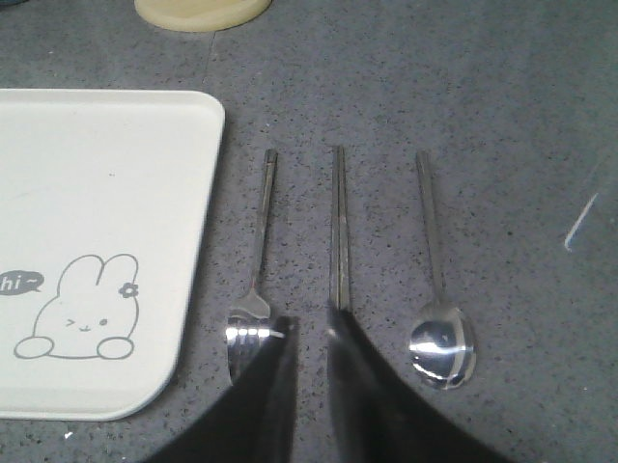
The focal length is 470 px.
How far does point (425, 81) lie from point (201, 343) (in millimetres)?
300

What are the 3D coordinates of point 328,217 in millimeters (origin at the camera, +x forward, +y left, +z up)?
(333, -16, 2)

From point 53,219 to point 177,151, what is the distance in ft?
0.328

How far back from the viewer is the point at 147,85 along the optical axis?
0.431 meters

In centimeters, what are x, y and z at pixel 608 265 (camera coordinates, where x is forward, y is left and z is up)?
(30.5, -19.2, -2.9)

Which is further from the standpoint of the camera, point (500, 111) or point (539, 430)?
point (500, 111)

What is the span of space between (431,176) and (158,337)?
0.723 ft

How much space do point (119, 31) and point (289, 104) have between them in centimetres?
21.3

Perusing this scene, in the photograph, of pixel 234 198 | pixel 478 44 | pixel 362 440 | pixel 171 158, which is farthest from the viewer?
pixel 478 44

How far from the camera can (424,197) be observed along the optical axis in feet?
1.110

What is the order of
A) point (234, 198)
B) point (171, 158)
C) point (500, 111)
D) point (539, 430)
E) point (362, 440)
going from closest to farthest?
1. point (362, 440)
2. point (539, 430)
3. point (234, 198)
4. point (171, 158)
5. point (500, 111)

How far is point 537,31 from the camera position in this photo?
476 millimetres

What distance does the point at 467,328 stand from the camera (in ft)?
0.916

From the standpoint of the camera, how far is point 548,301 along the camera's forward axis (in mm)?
290

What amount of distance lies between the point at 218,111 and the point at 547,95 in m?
0.281

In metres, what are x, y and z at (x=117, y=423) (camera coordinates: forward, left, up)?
(0.249, 0.098, -0.106)

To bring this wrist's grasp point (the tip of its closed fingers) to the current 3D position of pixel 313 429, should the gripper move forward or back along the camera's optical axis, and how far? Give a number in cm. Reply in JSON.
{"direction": "forward", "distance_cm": 13.0}

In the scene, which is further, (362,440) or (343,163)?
(343,163)

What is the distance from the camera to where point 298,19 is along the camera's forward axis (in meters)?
0.498

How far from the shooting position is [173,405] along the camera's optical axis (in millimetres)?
254

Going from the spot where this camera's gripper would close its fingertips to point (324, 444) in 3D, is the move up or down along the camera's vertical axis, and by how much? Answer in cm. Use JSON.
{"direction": "down", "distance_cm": 8.1}

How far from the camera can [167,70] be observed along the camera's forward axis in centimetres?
44.4

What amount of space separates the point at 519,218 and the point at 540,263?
3.7cm

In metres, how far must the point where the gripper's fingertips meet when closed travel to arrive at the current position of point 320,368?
0.157

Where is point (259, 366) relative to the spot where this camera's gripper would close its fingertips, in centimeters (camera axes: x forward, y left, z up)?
(-2.8, 1.2, 0.5)

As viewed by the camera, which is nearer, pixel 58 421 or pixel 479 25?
pixel 58 421

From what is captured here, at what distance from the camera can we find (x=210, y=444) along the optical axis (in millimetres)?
65
